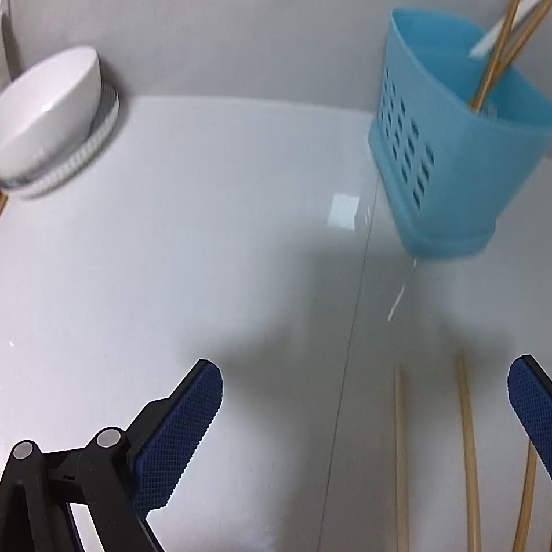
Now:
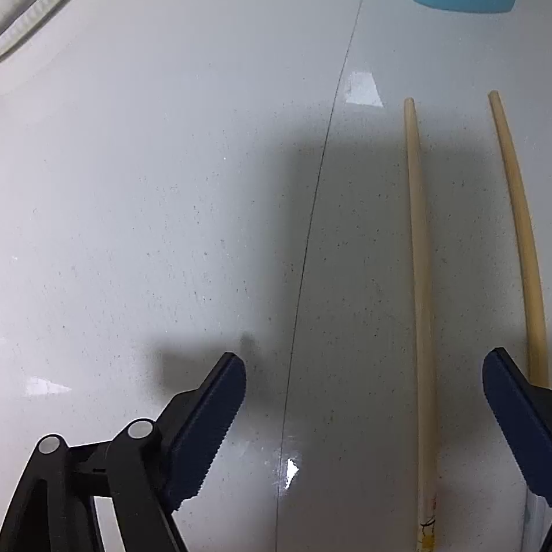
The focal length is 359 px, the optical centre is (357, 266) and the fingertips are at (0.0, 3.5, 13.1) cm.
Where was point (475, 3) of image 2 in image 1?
[457, 252]
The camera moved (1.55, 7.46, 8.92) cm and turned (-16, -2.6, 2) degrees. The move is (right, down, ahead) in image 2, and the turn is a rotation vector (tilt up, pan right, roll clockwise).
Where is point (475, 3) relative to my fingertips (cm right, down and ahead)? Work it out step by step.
Same point in image 1: (457, 252)
Lens distortion: too large to triangulate
Depth ~ 17.0 cm
Right of the camera ~ 7.4 cm
Down from the camera ~ -16.4 cm
From the fingertips = (right, down, depth) - fingertips = (7.4, -16.4, 17.0) - (0.0, 3.5, 13.1) = (7.4, -19.9, 3.9) cm
Between the fingers? no
